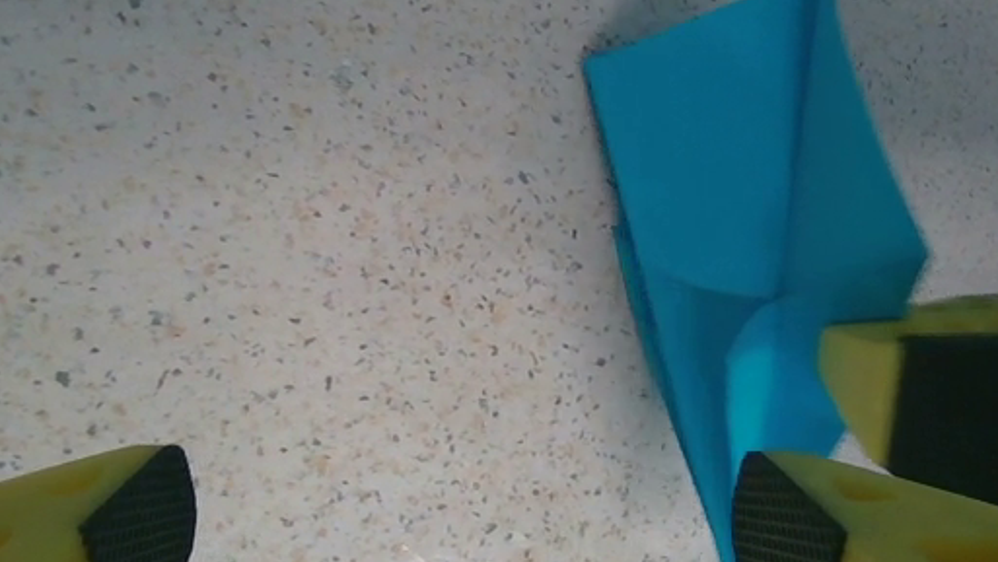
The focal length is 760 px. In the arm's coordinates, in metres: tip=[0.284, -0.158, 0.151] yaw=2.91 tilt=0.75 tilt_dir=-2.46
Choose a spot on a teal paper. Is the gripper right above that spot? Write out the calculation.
Teal paper: pixel (769, 230)
Spot straight below the gripper: (219, 371)
Gap right in the image ≈ 0.183 m
Gap up in the image ≈ 0.045 m
Image right, in the arm's axes = (cos(yaw), sin(yaw)) = (cos(2.91), sin(2.91)) = (-0.973, 0.230)
Image up, in the arm's axes = (-sin(yaw), cos(yaw)) = (-0.230, -0.973)
Move = gap right · image right + gap up · image up = 0.183 · (-0.973, 0.230) + 0.045 · (-0.230, -0.973) = (-0.188, -0.002) m
Target = tip + move = (0.284, -0.158) + (-0.188, -0.002) = (0.096, -0.160) m
Length of the move = √((-0.188)² + (-0.002)²) = 0.188 m
Lined up (within 0.02 m)? 0.188 ≥ 0.02, so no
